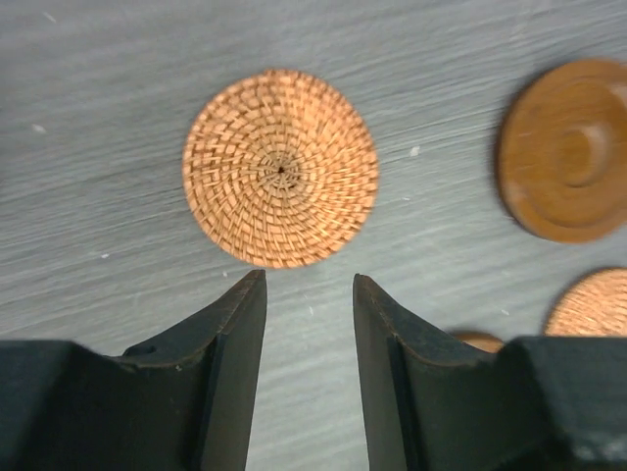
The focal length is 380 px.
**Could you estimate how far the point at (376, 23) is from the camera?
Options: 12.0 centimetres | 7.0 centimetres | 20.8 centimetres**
20.8 centimetres

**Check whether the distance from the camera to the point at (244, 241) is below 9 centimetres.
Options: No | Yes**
No

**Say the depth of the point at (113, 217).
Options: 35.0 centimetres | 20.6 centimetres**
20.6 centimetres

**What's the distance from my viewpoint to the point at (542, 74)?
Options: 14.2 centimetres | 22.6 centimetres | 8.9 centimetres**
22.6 centimetres

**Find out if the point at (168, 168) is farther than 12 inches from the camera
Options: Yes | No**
No

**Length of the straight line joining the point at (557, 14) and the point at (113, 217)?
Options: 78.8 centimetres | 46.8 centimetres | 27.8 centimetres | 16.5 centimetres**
27.8 centimetres

